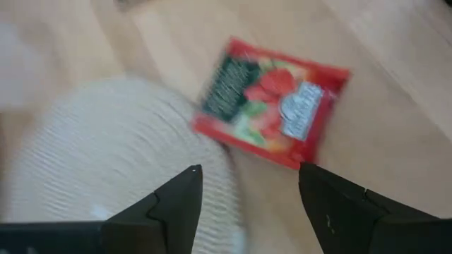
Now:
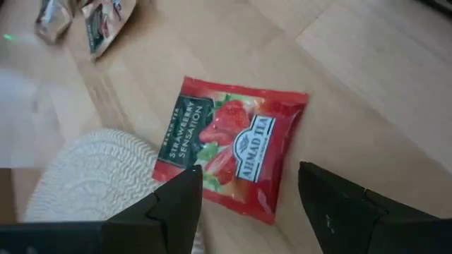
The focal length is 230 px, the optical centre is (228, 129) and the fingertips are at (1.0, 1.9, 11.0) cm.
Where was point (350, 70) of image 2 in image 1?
[391, 58]
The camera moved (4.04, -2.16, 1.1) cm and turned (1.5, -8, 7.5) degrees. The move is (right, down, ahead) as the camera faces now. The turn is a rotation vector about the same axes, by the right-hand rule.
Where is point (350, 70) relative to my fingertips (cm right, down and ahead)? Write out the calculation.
In image 1: (391, 58)
Lens distortion: small
With the camera's turn undone = (391, 58) rotated by (-1.5, 8, -7.5) degrees = (431, 32)
Parallax in x = 431 - 350 = 81 px
Pixels from centre = 431 - 228 = 203 px
Depth = (focal length * move right - pixels from centre * move ahead) / parallax = (230 * 4.04 - 203 * 1.1) / 81 = (929.2 - 223.3) / 81 = 705.9 / 81 = 8.7 cm
Right of the camera = (x - centre x) * depth / focal length = (350 - 228) * 8.7 / 230 = 4.6 cm
Down from the camera = (y - centre y) * depth / focal length = (70 - 129) * 8.7 / 230 = -2.2 cm
Offset = (right, down, depth) - fingertips = (4.6, -2.2, 8.7) - (1.0, 1.9, 11.0) = (3.6, -4.1, -2.3) cm
Between the fingers? no
